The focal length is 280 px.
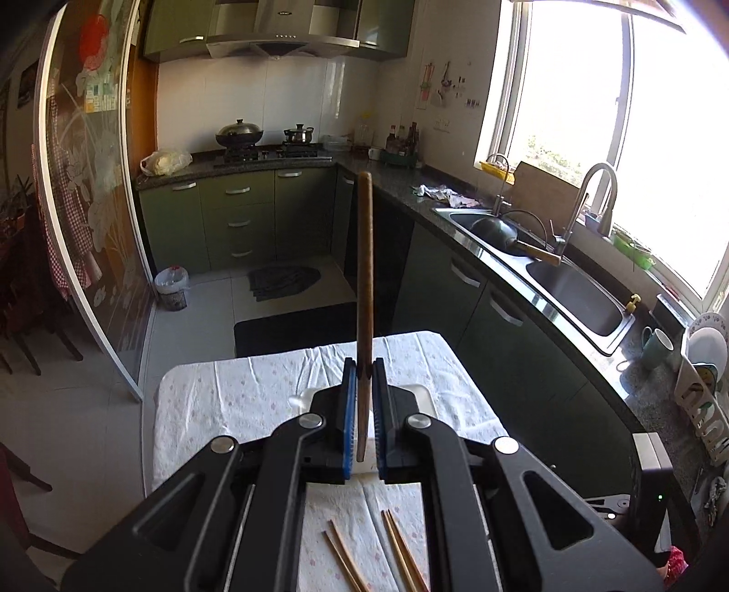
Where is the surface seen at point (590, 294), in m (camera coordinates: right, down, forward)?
(0.834, -0.013, 0.774)

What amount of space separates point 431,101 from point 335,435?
1.98m

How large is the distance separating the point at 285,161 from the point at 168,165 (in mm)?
738

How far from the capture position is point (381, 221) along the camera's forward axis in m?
1.28

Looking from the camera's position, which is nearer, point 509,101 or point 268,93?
point 509,101

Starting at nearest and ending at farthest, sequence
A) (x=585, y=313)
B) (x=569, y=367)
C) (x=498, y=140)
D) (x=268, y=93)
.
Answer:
(x=569, y=367) < (x=585, y=313) < (x=498, y=140) < (x=268, y=93)

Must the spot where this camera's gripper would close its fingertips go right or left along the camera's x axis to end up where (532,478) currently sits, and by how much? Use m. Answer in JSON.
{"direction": "right", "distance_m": 0.045}

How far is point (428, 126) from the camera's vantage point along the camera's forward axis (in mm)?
1571

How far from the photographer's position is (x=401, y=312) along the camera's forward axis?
49.91 inches

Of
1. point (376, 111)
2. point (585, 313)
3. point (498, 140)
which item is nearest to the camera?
point (585, 313)

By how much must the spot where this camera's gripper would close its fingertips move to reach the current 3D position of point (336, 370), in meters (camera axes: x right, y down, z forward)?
(-0.047, 0.098, 0.375)

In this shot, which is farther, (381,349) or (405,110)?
(405,110)

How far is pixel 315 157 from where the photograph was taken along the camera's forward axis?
64.40 inches

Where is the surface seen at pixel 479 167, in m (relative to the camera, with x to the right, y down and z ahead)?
(0.644, -0.720, 1.332)

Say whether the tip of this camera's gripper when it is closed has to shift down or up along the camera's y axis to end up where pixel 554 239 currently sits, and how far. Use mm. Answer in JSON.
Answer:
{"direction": "up", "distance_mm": 247}

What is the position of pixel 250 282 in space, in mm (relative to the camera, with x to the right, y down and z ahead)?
(-782, -111, 1862)

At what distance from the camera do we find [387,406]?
88 mm

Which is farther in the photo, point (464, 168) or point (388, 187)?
point (464, 168)

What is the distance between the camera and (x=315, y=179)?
165.4 cm

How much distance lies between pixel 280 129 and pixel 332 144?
0.43 meters

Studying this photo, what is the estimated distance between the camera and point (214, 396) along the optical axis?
41.6cm

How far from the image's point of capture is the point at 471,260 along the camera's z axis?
793mm

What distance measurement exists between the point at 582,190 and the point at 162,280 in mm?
2215

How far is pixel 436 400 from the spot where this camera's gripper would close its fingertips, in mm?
397

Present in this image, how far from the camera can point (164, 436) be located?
1.090ft

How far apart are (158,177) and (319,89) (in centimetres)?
135.3

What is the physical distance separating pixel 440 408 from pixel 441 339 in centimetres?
18.0
